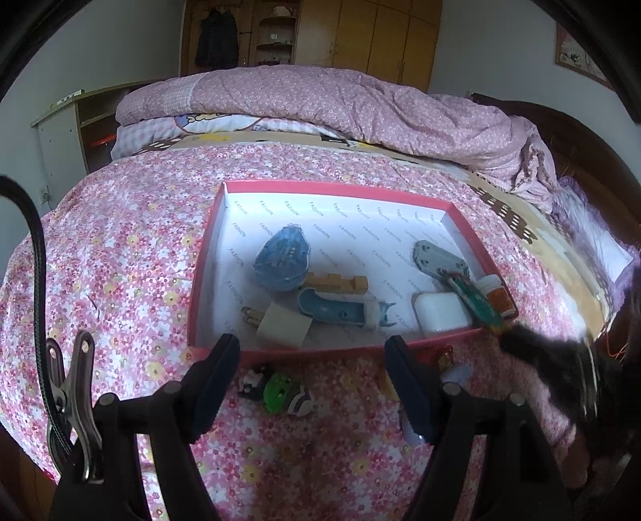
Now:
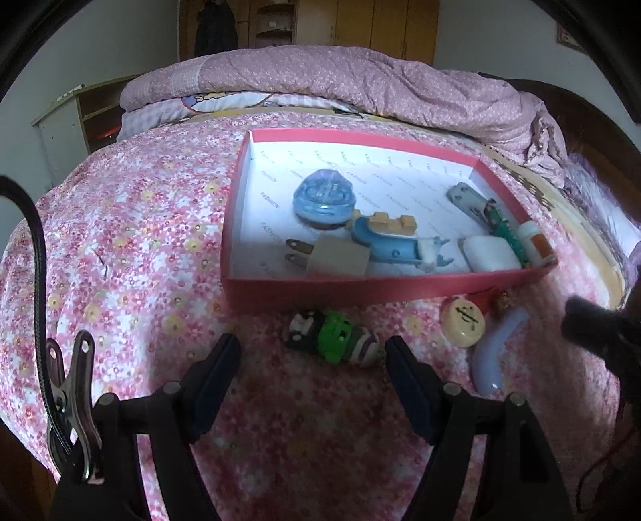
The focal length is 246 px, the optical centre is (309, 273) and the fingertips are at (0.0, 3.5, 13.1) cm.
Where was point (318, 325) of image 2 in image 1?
[265, 380]
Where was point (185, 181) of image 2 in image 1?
[165, 229]
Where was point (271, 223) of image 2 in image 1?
[235, 282]
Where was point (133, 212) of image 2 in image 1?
[120, 257]
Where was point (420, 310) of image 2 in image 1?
[359, 367]
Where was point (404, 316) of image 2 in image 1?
[343, 372]
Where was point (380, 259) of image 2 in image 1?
[326, 322]
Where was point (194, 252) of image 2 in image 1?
[171, 305]
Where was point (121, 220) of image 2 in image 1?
[109, 266]
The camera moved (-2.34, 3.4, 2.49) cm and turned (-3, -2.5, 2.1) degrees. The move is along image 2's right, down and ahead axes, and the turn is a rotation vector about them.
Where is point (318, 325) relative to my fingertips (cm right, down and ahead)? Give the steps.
Same point in image 1: (265, 380)
Lens distortion: too large to triangulate
Depth ~ 11.9 cm
Right of the camera = (x - centre x) * depth / focal length = (318 - 309) * 11.9 / 246 = 0.4 cm
Down from the camera = (y - centre y) * depth / focal length = (325 - 273) * 11.9 / 246 = 2.5 cm
Offset = (right, down, depth) - fingertips = (0.4, 2.5, 11.9) - (0.0, 3.5, 13.1) = (0.4, -1.0, -1.2) cm
Would closing now pinch that exact spot? maybe
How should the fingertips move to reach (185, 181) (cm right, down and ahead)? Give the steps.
Same point in image 1: (165, 229)
Lens distortion: too large to triangulate
Depth ~ 19.7 cm
Right of the camera ~ -11.7 cm
Down from the camera ~ -8.6 cm
Offset = (right, down, depth) - fingertips = (-11.7, -8.6, 19.7) - (0.0, 3.5, 13.1) = (-11.7, -12.1, 6.6) cm
Would closing now pinch that exact spot? no
